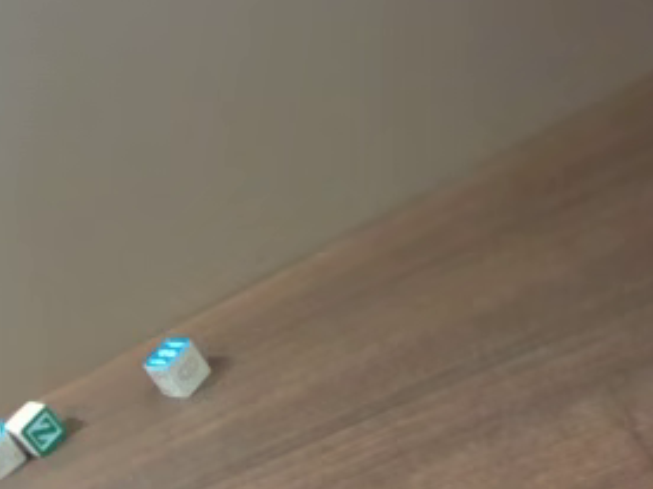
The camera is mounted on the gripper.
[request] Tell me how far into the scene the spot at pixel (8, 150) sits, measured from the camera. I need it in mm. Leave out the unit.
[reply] 571
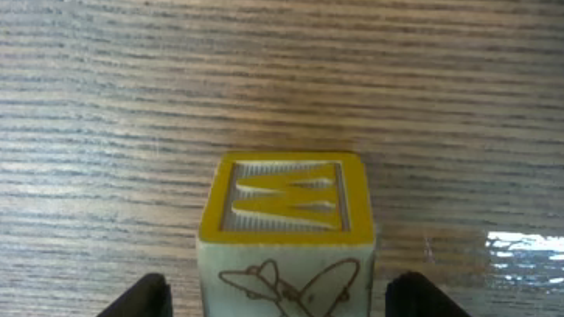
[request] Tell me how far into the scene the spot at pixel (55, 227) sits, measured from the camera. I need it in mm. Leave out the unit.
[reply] 122
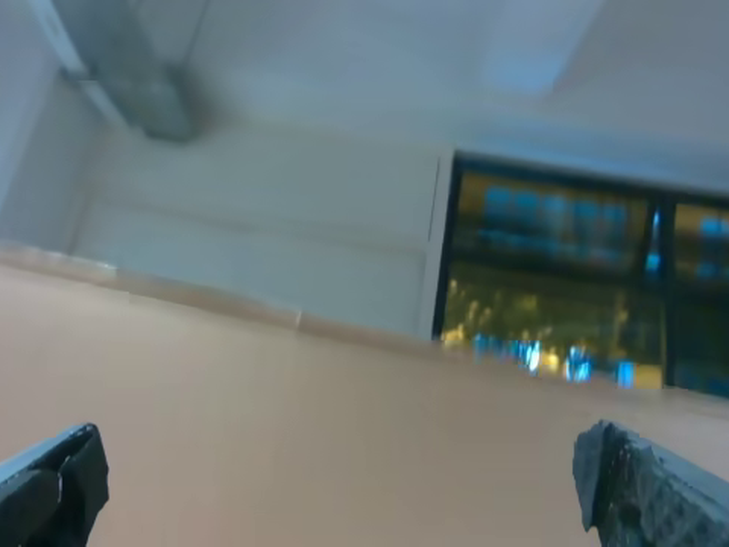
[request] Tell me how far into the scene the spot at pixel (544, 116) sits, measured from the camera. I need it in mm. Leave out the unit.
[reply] 2255
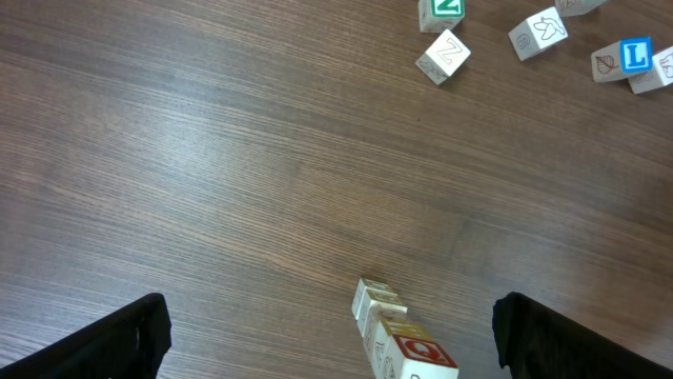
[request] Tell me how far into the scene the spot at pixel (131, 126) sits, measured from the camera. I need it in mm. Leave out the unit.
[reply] 300
